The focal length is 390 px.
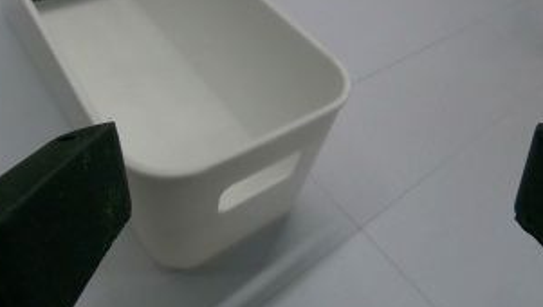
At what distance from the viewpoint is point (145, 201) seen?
5.41 inches

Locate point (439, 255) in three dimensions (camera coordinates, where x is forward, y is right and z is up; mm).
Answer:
(222, 99, -60)

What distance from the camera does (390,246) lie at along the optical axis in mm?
222

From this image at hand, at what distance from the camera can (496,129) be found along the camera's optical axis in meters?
0.297

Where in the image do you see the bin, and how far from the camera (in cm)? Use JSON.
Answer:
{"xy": [186, 107], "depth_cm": 26.5}

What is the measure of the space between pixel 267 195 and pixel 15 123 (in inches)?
6.51

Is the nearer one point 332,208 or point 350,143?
point 332,208

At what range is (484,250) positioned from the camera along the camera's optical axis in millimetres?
228

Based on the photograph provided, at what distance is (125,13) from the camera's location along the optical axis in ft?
1.040

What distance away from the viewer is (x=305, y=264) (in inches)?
8.22

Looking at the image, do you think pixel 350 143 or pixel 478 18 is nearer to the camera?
pixel 350 143

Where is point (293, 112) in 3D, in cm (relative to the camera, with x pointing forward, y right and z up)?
(20.4, 1.2, 2.1)

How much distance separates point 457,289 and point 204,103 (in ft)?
0.637

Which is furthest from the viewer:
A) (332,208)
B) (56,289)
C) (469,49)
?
(469,49)

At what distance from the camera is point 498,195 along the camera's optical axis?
0.256 meters

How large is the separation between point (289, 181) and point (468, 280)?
124mm

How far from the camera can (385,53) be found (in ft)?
1.110
